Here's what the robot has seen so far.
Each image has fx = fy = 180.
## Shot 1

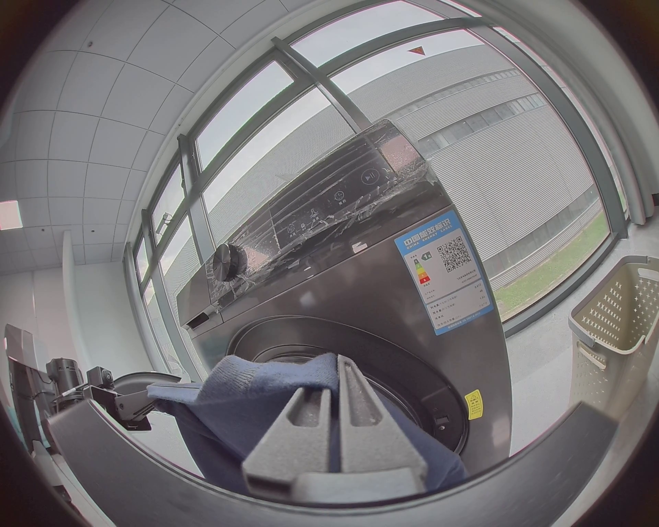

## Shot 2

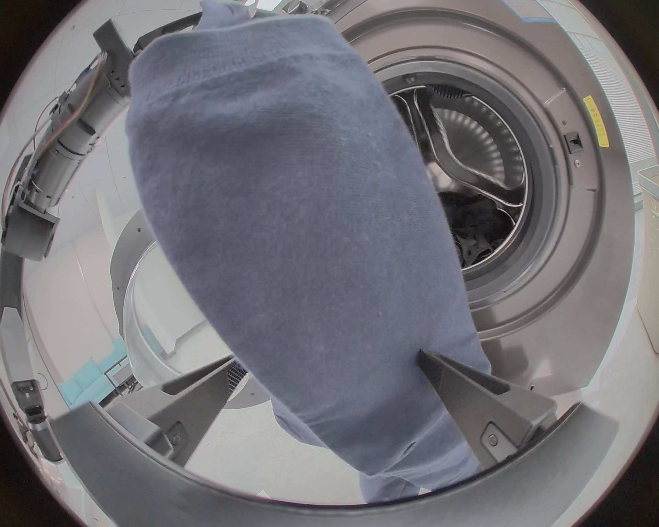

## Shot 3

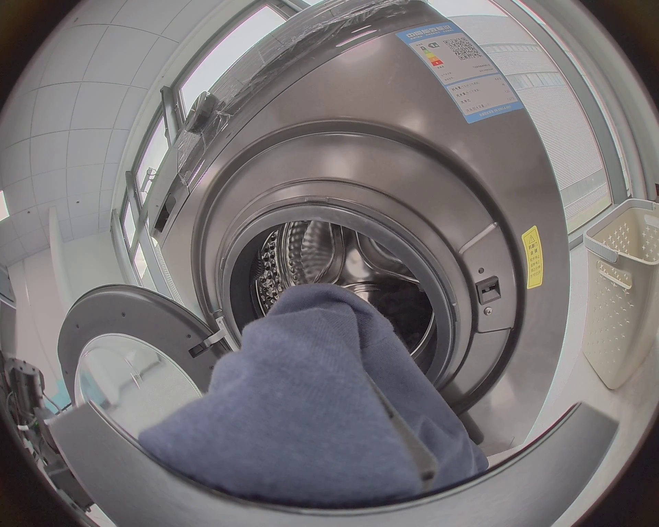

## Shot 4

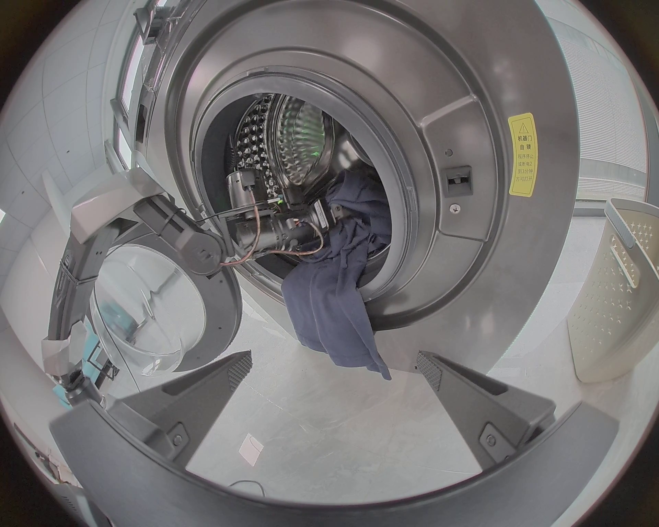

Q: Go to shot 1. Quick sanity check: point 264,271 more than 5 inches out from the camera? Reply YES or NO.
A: YES
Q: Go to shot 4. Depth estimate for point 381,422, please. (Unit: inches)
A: around 13.1 inches
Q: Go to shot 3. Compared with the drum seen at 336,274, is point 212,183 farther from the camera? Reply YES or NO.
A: NO
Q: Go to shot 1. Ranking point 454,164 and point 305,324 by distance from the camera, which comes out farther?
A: point 454,164
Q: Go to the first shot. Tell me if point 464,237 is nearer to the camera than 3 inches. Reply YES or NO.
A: NO
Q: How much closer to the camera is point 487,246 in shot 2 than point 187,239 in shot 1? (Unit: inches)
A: 49.0 inches
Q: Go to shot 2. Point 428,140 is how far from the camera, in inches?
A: around 13.5 inches
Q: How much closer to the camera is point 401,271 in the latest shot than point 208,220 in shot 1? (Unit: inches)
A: 47.9 inches
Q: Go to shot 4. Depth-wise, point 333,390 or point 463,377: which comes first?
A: point 463,377
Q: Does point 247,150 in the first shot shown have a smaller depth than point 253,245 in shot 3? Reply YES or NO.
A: NO
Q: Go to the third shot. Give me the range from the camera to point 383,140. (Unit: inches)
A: around 4.9 inches
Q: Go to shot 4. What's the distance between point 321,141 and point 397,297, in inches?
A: around 15.3 inches
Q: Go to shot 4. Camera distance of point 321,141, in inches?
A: around 15.0 inches
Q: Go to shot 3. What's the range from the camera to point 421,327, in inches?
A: around 12.7 inches
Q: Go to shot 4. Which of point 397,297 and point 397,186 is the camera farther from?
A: point 397,297
